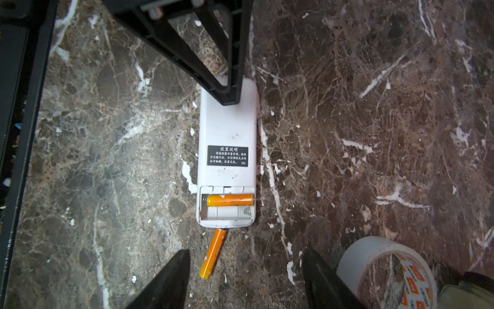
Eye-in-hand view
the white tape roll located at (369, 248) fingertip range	6in
